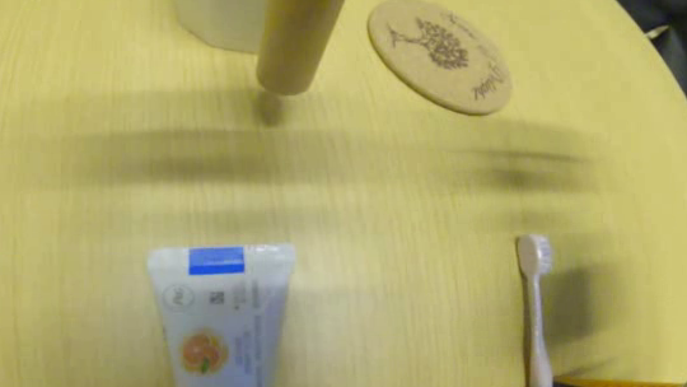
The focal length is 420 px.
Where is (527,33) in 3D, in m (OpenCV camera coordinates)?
(0.160, -0.149, 0.287)

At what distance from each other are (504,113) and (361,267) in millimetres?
140

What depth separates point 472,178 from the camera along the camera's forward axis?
18.8 cm

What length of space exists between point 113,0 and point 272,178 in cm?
14.0

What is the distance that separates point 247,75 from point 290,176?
56mm

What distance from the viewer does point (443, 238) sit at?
6.70 inches

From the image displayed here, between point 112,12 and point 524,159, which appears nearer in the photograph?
point 112,12

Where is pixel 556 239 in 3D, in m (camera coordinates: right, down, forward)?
(0.116, 0.022, 0.196)

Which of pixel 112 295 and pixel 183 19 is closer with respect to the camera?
pixel 112 295

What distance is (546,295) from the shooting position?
18.1 cm

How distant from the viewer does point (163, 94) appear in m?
0.15

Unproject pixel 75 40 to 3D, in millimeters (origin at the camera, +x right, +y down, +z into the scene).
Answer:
(-116, -89, 150)

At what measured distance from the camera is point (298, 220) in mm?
149

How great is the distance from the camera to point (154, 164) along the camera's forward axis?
13.8cm

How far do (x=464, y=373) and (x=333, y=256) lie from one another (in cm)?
8.0

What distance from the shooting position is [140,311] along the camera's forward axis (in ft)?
0.38

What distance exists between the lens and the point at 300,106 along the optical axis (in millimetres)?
170

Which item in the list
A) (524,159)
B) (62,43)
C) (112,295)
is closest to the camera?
(112,295)

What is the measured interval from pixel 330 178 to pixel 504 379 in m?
0.13

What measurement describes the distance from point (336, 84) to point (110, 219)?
11.8cm

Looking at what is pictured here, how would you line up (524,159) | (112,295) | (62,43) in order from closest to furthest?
(112,295)
(62,43)
(524,159)

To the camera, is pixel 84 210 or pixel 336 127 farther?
pixel 336 127

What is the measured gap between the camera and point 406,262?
0.522 ft
